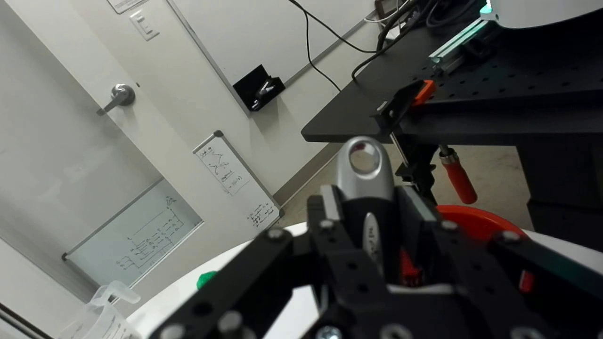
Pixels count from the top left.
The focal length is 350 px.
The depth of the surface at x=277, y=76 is 174 centimetres.
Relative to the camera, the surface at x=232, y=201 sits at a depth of 166 centimetres.
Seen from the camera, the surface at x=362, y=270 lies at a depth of 10 centimetres.
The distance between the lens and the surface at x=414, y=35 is 64 centimetres.
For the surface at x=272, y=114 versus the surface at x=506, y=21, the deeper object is the surface at x=272, y=114.
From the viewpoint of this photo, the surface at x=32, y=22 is 116 centimetres away.
